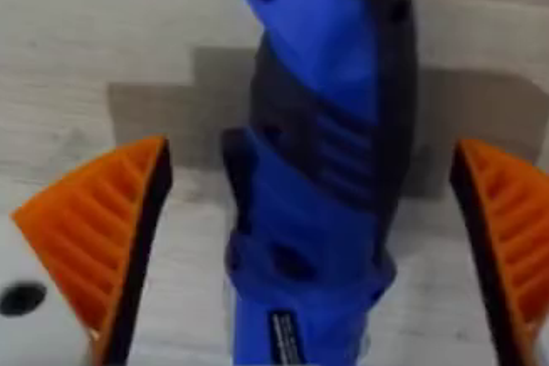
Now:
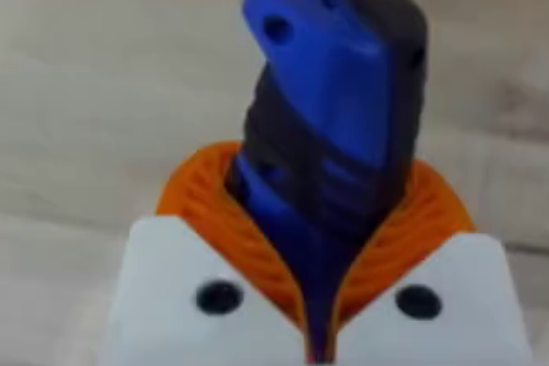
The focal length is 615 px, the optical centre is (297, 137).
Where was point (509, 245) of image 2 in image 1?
out of view
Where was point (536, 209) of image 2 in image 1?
out of view
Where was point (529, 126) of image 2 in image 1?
out of view
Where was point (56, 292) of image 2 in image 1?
out of view
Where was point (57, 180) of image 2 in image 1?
out of view
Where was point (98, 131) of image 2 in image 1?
out of view
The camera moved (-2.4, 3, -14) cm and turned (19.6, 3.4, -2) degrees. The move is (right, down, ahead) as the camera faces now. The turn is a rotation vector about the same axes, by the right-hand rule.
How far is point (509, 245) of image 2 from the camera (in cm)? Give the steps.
Same point in image 1: out of view, so can't triangulate
Estimated depth ≈ 33.7 cm
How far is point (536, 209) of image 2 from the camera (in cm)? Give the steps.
Same point in image 1: out of view, so can't triangulate
Estimated depth ≈ 33.1 cm
